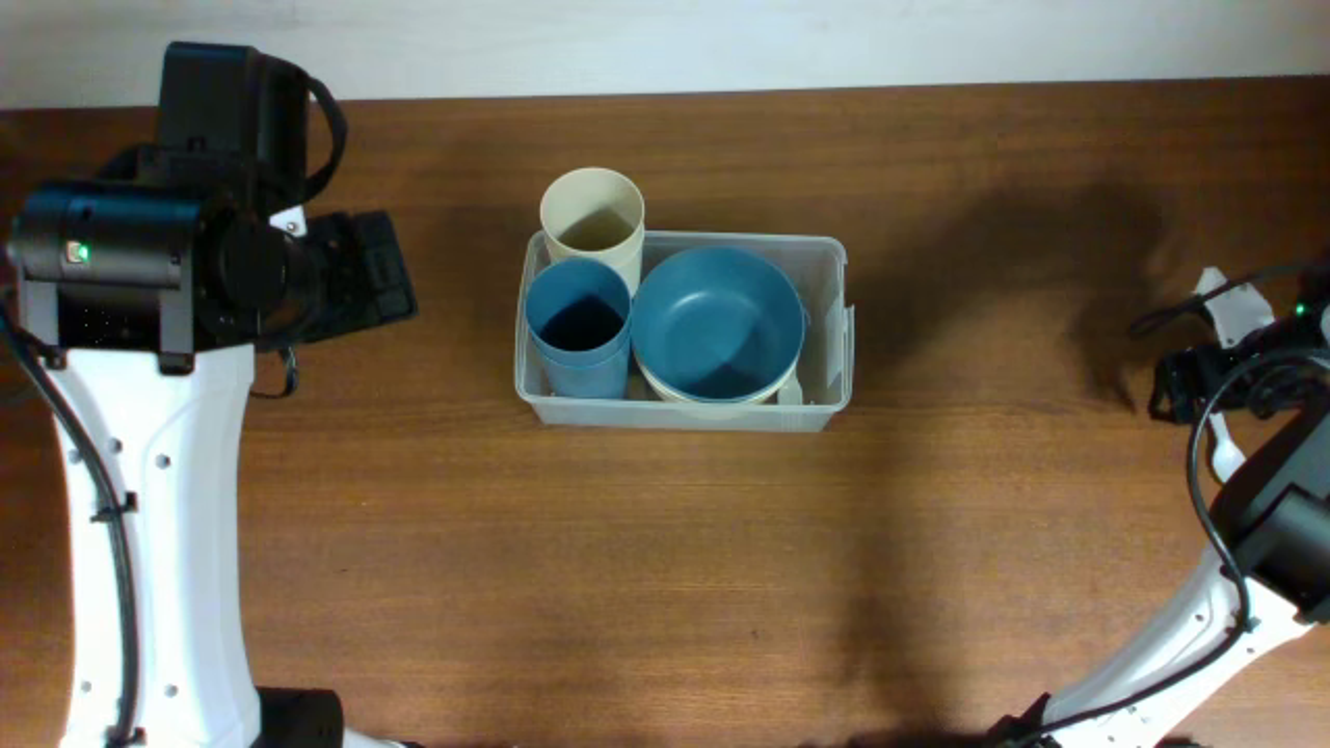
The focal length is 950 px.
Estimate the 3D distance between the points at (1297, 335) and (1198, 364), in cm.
10.1
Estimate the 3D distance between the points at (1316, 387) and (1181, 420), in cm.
11.9
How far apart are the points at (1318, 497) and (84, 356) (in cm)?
62.8
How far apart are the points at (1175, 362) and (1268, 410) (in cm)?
8.7
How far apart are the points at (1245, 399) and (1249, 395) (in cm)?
0.5
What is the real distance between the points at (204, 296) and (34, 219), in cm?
6.7
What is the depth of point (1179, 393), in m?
0.87
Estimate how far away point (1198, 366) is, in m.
0.86
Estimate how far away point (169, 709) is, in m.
0.37
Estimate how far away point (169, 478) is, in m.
0.36
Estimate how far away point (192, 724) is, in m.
0.38
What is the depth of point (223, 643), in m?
0.40
